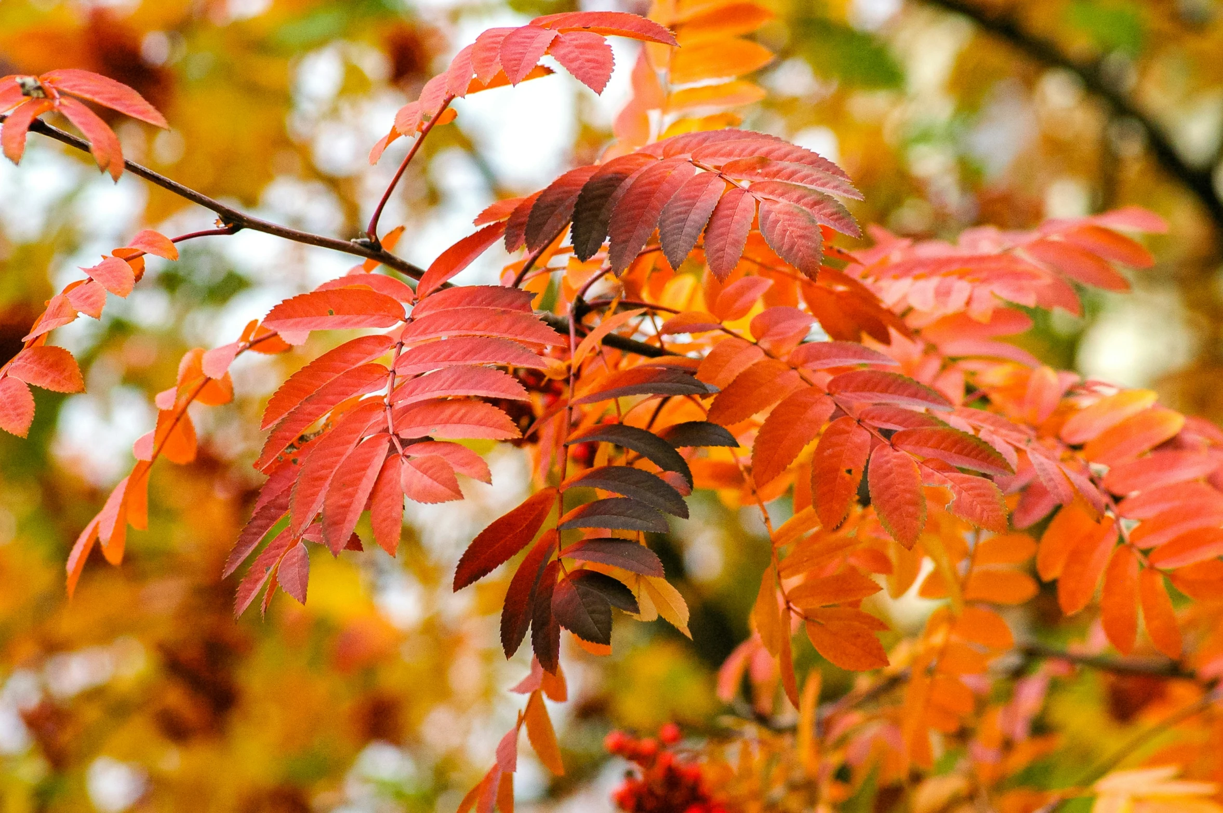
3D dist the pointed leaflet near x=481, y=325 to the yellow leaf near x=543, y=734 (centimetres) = 14
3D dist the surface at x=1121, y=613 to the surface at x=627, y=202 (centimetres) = 22
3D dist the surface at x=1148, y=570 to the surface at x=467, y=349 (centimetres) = 25
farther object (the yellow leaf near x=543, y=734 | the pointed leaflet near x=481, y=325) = yellow leaf
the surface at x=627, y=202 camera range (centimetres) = 34
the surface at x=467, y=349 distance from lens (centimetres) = 33
